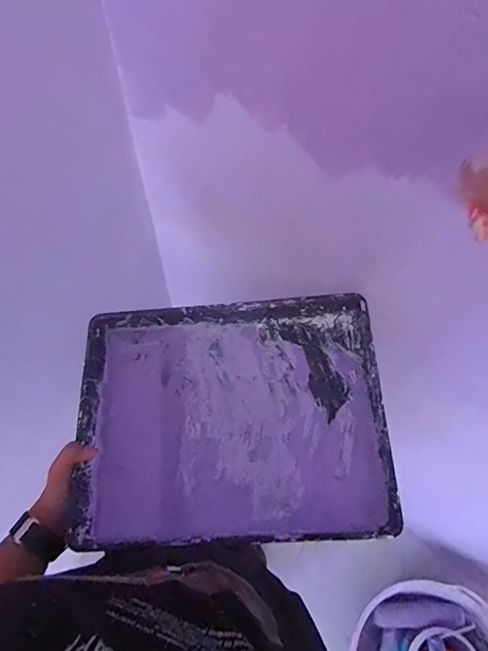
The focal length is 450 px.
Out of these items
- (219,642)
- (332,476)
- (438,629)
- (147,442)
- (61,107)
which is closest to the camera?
(219,642)

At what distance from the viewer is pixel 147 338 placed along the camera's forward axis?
1.971 feet

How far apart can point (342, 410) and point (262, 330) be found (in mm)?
143

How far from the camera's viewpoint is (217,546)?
17.85 inches

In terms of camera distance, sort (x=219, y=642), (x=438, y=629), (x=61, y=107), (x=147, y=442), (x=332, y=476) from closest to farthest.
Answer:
(x=219, y=642) → (x=61, y=107) → (x=332, y=476) → (x=147, y=442) → (x=438, y=629)

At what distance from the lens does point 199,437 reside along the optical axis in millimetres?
545

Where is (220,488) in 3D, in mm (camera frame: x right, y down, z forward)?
(-28, 188, 516)

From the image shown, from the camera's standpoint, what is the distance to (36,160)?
1.485 feet

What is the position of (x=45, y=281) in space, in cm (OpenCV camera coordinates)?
(-22.9, -5.1, 51.8)

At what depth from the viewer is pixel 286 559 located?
1287 millimetres

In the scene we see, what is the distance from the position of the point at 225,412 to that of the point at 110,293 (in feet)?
0.69

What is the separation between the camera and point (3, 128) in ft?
1.36

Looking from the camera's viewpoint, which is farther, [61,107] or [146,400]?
[146,400]

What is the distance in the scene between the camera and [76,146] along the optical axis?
47.3cm

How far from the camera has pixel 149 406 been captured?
1.876ft

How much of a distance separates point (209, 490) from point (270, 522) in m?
0.08

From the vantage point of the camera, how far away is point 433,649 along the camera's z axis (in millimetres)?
1033

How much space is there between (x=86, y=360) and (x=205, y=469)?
0.647 ft

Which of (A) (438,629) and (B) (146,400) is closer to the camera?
(B) (146,400)

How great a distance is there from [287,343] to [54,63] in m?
0.39

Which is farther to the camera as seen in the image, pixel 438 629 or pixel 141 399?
pixel 438 629

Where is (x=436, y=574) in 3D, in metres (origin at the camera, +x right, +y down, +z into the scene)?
(0.487, 0.630, 1.134)

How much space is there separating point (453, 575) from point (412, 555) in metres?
0.10
